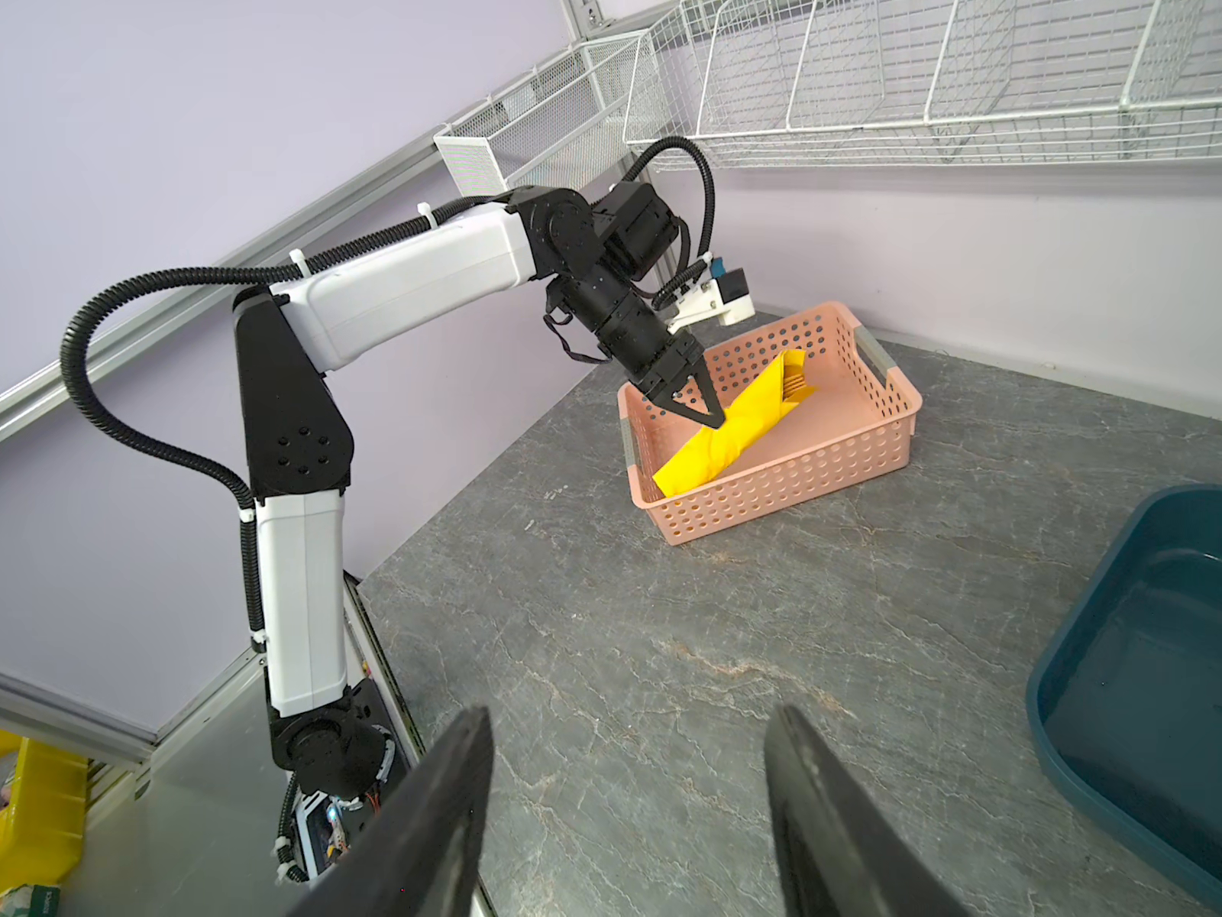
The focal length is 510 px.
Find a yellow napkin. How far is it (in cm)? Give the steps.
Pixel: (758, 409)
Opposite edges: (664, 494), (803, 367)
Apparent span = sqrt((803 - 664)^2 + (494 - 367)^2) = 188 px
Real span ≈ 19.8 cm
Distance from the camera = focal length * real span / apparent span = 510 * 19.8 / 188 = 53.7 cm
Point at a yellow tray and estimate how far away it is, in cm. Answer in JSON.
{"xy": [35, 857], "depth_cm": 56.4}
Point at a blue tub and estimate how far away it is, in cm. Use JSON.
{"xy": [1191, 679], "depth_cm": 35.2}
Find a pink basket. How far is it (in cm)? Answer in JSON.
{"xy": [840, 441], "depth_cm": 49.4}
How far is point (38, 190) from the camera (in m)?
0.483
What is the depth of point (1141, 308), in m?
0.483
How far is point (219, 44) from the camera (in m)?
0.528
